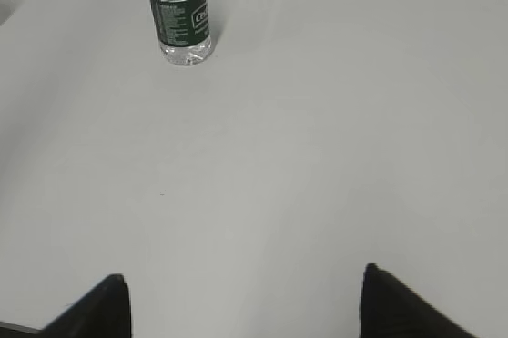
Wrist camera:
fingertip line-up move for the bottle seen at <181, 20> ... left by 58 mm, up by 52 mm
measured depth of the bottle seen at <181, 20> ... 464 mm
